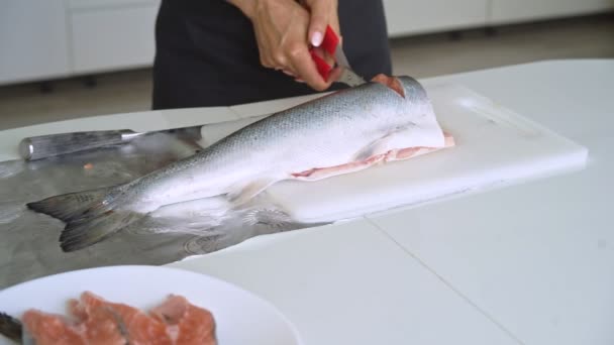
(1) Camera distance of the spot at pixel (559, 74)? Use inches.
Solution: 71 inches
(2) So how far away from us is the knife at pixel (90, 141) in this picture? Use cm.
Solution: 149 centimeters
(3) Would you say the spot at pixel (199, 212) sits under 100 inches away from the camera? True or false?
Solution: True
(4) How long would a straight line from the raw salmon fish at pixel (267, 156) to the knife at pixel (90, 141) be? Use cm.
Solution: 22 centimeters
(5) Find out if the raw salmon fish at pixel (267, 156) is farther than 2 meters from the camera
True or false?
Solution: False
